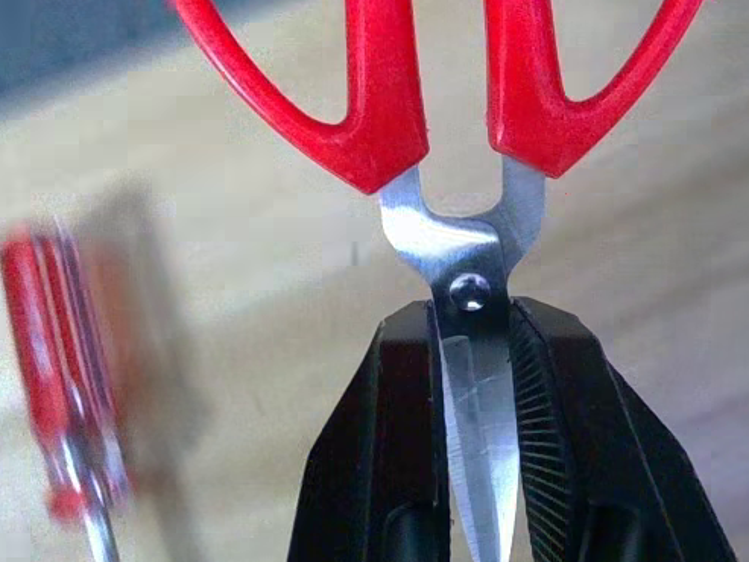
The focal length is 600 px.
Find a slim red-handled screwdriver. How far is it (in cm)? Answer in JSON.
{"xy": [67, 357], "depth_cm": 17.6}
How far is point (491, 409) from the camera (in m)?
0.101
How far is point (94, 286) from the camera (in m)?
0.189
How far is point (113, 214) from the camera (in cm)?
19.5
